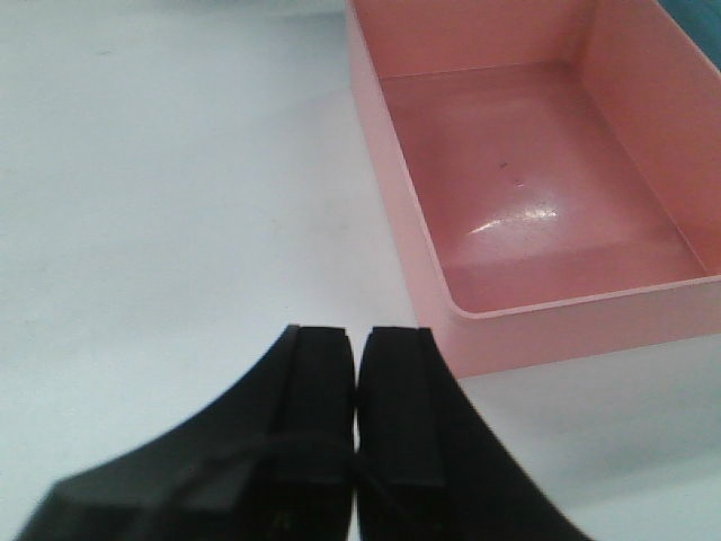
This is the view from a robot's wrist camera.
| the surface at (532, 107) depth estimate | 49.8 cm |
| the surface at (64, 507) depth (from camera) | 5.5 cm |
| the surface at (650, 79) distance from viewpoint | 42.6 cm |
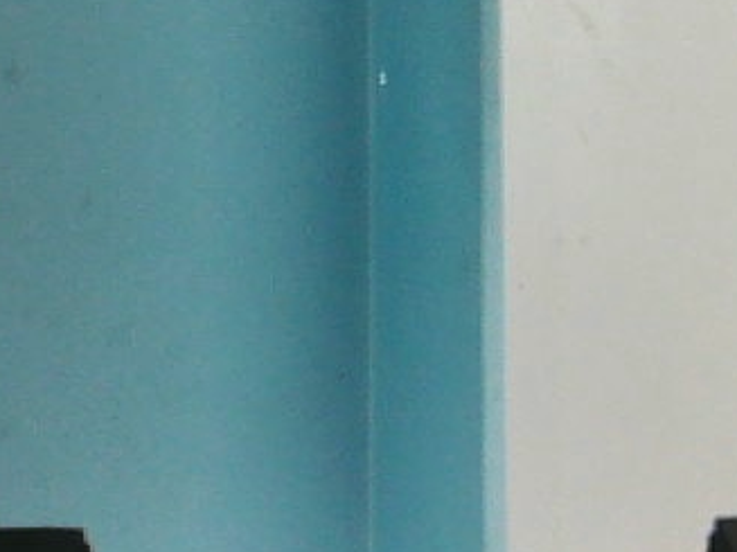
| the surface at (43, 113) depth estimate | 28.1 cm |
| the surface at (384, 88) depth (from camera) | 29.4 cm |
| the surface at (226, 406) distance from viewpoint | 27.9 cm |
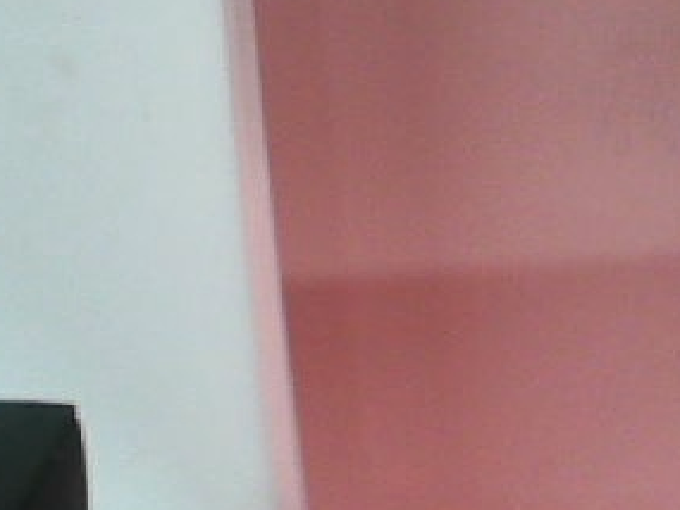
| the surface at (600, 110) depth estimate | 28.6 cm |
| the surface at (285, 15) depth (from camera) | 26.8 cm |
| the surface at (571, 308) distance from viewpoint | 28.7 cm |
